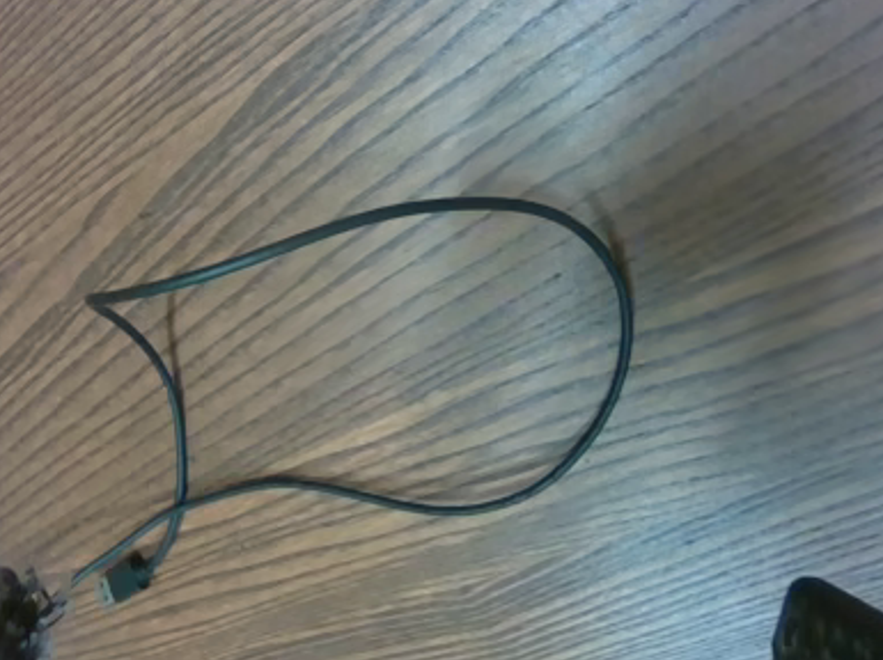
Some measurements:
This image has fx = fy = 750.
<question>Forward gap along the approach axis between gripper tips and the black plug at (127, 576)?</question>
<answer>approximately 7.1 in</answer>
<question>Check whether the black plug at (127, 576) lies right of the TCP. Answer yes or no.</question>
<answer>no</answer>
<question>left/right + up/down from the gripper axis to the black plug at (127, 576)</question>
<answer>5.1 in left, then 6.3 in down</answer>
